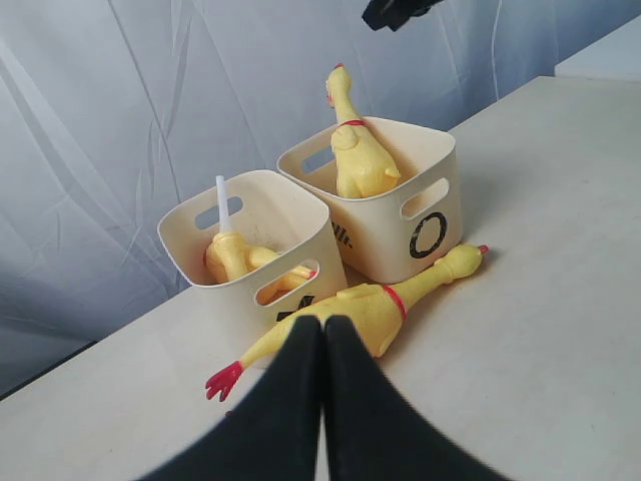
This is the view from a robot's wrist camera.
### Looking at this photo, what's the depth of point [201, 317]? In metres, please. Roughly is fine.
0.71 m

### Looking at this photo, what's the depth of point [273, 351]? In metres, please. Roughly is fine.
0.54 m

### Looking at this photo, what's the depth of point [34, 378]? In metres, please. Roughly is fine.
1.00 m

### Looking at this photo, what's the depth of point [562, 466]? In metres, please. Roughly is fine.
0.41 m

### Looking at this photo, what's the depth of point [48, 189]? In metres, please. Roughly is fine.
0.78 m

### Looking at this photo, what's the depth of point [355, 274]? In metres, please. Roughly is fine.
0.68 m

